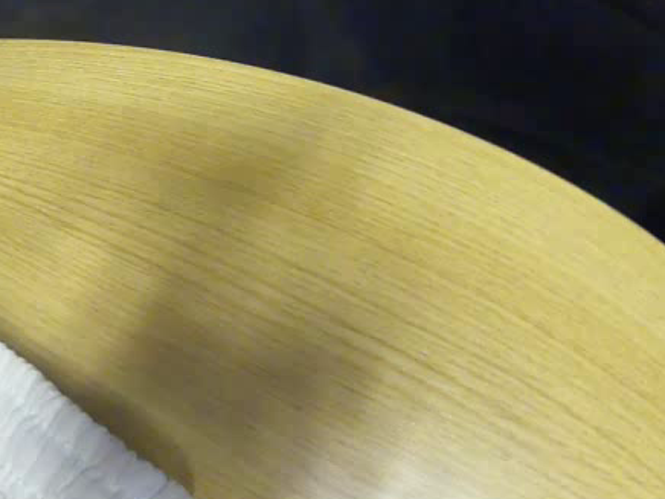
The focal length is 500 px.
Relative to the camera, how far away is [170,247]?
16.9 cm

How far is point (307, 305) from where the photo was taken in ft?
0.534

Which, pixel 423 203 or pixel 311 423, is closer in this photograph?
pixel 311 423

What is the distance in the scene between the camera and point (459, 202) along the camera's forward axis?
0.195 m

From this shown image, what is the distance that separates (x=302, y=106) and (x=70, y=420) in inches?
6.85

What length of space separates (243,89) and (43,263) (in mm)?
129

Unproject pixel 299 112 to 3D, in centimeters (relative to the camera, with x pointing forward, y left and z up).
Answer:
(21.3, 0.9, 6.8)

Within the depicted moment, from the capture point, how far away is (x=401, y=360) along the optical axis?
15.7 centimetres

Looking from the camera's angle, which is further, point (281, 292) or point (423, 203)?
point (423, 203)

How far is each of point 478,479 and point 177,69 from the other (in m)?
0.234

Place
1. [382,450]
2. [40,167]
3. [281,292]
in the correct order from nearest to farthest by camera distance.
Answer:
[382,450], [281,292], [40,167]

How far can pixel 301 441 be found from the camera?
5.46 inches

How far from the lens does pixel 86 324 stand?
0.491ft

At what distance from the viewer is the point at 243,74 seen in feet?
0.747

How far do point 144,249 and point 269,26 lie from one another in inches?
18.51

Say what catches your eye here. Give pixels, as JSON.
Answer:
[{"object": "elastic waistband", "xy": [9, 431]}]

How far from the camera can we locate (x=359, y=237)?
0.179m

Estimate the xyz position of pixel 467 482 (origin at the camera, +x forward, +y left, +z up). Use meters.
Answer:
(0.139, -0.051, -0.076)
